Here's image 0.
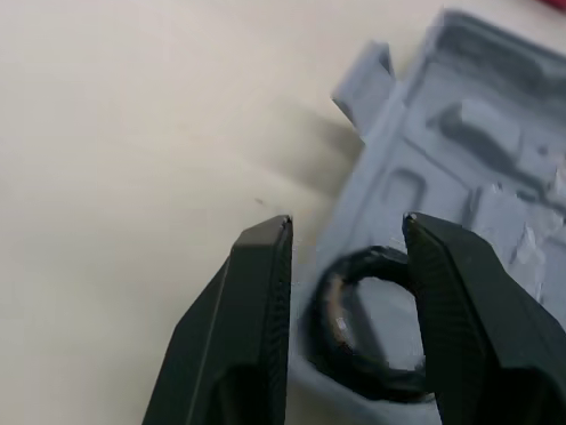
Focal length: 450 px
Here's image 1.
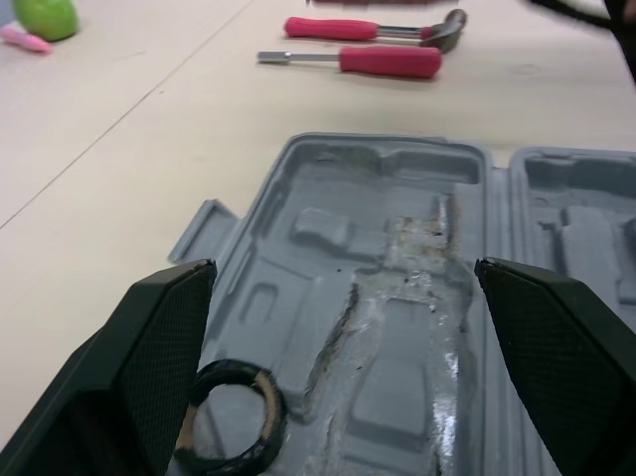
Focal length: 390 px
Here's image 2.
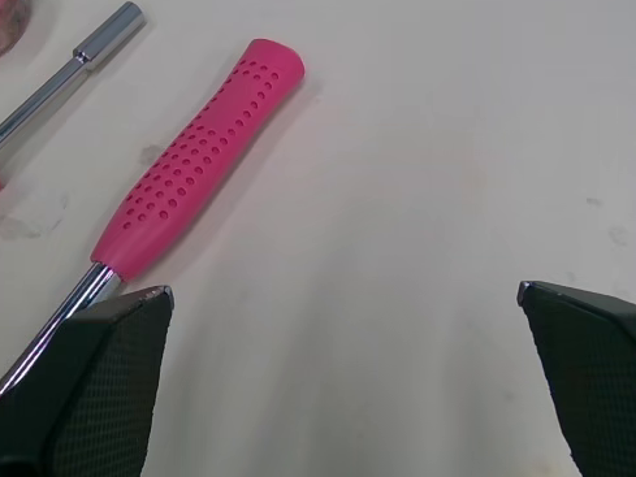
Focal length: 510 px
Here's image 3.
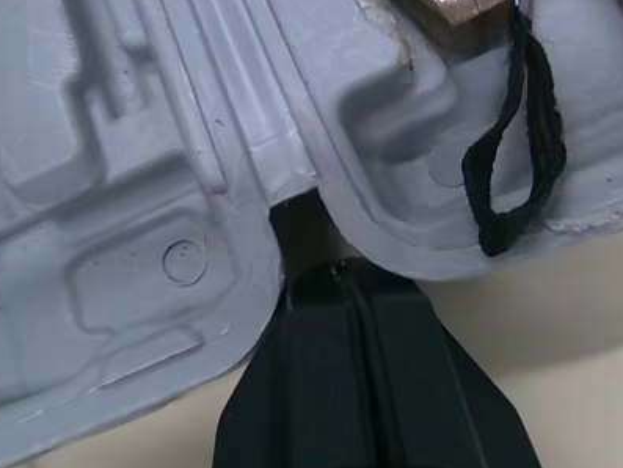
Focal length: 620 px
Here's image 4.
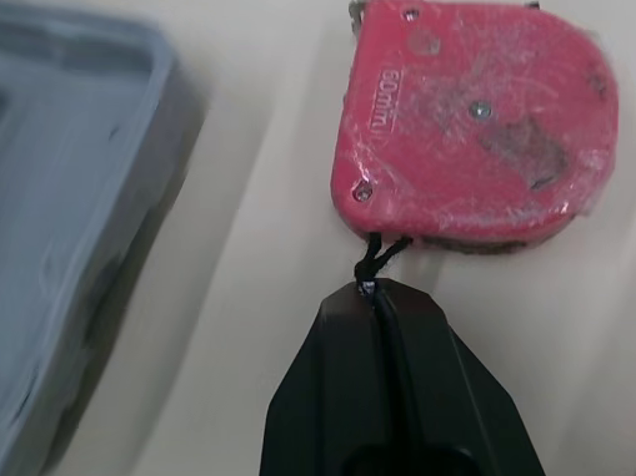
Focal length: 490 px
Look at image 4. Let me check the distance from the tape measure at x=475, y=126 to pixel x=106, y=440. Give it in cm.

roughly 10.4 cm

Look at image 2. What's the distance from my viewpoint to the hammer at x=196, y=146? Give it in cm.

The hammer at x=196, y=146 sits about 16.8 cm away.

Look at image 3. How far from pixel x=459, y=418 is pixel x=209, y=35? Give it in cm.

Around 6.4 cm.

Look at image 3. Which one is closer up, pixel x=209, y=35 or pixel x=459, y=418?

Pixel x=459, y=418, I think.

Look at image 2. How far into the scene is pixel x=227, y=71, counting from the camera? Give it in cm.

Close to 20.0 cm.

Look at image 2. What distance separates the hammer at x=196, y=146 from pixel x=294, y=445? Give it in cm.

Estimated: 9.8 cm.

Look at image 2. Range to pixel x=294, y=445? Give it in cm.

It's 13.7 cm away.

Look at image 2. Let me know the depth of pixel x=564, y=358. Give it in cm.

The depth is 8.7 cm.

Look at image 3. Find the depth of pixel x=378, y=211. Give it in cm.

It's about 8.4 cm away.

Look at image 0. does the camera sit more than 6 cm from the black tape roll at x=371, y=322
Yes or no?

Yes.

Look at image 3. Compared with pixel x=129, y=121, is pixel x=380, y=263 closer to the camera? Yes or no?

Yes.

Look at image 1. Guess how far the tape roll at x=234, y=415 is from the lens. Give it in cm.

It's roughly 14.8 cm from the lens.

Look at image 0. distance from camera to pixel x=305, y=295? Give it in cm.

Around 11.8 cm.

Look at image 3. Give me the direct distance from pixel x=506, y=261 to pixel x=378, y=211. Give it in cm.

It's about 1.7 cm.

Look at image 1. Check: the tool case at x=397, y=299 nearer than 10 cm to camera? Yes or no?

No.

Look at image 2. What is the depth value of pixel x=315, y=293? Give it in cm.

Estimated at 15.9 cm.

